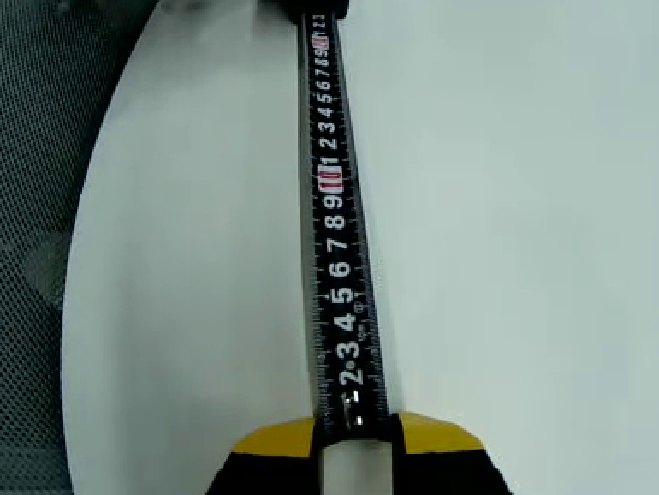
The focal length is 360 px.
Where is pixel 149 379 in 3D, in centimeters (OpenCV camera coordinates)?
(-8.1, 5.8, 13.9)

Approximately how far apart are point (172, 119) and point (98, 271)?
9.6 centimetres

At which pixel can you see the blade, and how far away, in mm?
(332, 202), 147 mm

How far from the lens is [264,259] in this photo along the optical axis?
15.3 centimetres

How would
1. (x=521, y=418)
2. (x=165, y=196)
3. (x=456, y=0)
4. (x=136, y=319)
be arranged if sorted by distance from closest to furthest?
1. (x=521, y=418)
2. (x=136, y=319)
3. (x=165, y=196)
4. (x=456, y=0)

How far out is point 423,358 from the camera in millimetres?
132

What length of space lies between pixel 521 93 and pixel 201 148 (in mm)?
181

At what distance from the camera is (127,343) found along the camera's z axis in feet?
0.480

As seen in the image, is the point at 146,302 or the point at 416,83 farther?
the point at 416,83

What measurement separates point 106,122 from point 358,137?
0.171m

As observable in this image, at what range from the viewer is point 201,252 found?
6.21 inches

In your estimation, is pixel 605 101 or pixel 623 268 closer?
pixel 623 268

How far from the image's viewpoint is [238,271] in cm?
15.2

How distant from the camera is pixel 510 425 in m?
0.117

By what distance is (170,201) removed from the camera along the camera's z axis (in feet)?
0.557

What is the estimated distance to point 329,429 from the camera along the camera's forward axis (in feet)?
0.354

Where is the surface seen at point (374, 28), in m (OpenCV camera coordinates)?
(0.026, -0.142, 0.202)

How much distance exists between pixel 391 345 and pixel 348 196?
6.3 centimetres
